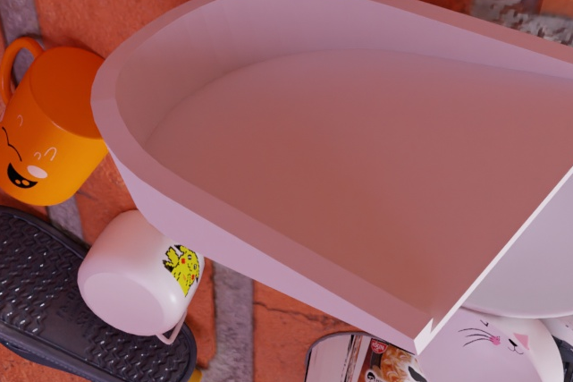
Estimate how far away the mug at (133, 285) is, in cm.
69.3
